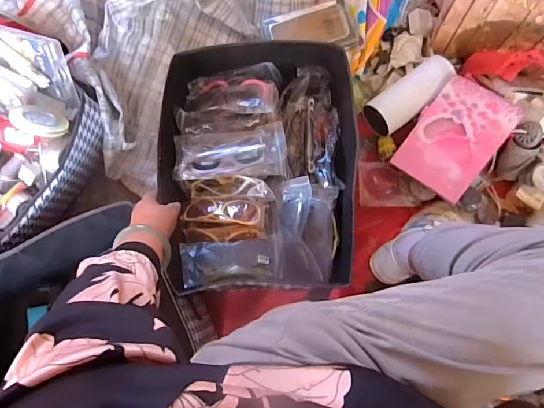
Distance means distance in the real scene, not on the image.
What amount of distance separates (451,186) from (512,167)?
0.523 feet

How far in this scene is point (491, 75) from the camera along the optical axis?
0.831m

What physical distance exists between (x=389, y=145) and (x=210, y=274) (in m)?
0.451

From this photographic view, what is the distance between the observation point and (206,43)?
3.001 ft

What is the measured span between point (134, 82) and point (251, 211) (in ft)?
1.338

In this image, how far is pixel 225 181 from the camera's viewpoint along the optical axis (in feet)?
2.547

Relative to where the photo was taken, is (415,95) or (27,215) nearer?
(27,215)

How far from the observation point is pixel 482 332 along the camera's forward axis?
0.392 m

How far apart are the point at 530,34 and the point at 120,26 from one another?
747mm

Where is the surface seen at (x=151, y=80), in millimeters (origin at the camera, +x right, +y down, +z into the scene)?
(-256, -262, 889)

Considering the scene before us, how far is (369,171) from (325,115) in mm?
158

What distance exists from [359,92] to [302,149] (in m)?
0.199

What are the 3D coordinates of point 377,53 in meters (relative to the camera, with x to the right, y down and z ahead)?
(0.228, -0.324, 0.906)

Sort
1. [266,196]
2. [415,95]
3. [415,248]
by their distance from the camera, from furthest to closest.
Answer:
1. [415,95]
2. [266,196]
3. [415,248]

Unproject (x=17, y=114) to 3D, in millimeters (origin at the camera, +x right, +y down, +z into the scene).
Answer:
(-425, -149, 697)

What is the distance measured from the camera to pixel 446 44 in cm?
84.3

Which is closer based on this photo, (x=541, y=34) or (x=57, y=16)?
(x=541, y=34)

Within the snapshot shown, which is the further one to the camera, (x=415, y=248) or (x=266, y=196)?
(x=266, y=196)

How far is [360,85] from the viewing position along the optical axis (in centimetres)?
88.4

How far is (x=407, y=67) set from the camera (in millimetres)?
889

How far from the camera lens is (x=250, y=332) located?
467mm

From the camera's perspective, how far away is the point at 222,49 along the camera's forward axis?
29.49 inches

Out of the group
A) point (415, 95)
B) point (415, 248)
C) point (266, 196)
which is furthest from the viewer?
point (415, 95)
